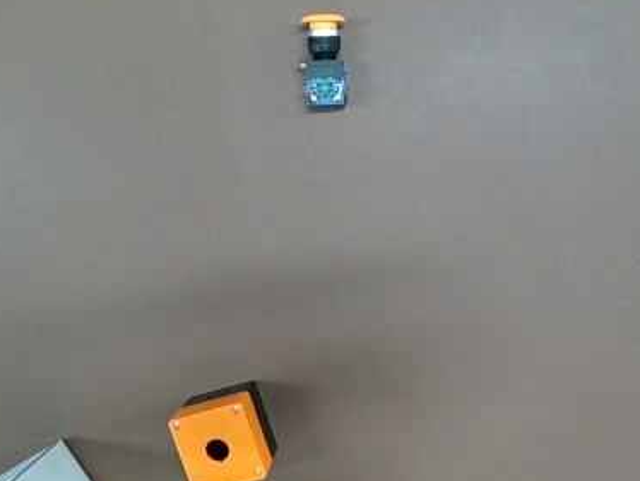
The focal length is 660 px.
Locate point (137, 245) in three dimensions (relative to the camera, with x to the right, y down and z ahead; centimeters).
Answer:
(-17.4, 0.6, 65.9)

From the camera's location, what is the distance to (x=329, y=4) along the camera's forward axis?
608 mm

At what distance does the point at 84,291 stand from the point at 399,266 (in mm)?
309

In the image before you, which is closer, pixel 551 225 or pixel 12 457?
pixel 551 225

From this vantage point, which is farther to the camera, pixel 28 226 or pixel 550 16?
pixel 28 226

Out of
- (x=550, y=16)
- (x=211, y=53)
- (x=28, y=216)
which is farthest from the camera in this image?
(x=28, y=216)

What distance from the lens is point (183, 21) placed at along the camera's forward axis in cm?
62.6

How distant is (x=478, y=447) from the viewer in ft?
2.111

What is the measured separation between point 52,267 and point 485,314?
0.423 meters

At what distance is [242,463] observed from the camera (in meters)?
0.608

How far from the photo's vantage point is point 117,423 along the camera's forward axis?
686 mm

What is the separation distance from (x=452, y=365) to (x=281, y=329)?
17.1 centimetres

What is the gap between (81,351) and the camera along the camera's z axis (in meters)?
0.680

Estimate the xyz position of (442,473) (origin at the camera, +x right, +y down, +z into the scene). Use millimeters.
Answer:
(124, 237, 652)

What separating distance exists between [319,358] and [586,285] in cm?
26.8

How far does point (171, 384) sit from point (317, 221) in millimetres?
221

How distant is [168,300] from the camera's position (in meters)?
0.662

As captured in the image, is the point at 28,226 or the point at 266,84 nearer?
the point at 266,84

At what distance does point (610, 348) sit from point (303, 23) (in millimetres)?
420

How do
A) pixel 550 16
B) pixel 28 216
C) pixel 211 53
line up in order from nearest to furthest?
pixel 550 16 → pixel 211 53 → pixel 28 216

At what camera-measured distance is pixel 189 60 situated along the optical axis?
630 millimetres

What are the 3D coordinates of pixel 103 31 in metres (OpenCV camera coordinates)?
(-0.195, -0.189, 0.636)

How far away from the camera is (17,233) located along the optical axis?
2.204 ft
